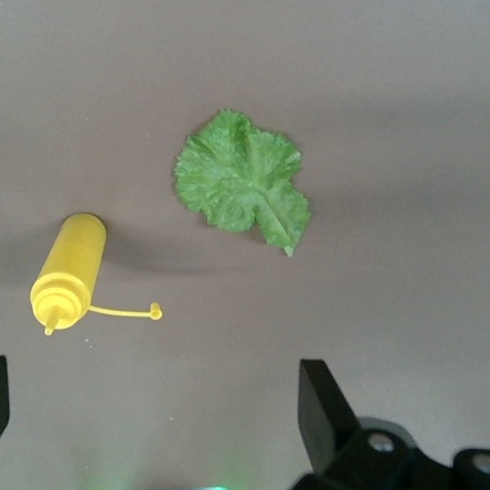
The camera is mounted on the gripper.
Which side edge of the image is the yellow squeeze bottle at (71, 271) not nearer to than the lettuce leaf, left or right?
right
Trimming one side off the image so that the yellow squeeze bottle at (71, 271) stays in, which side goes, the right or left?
right
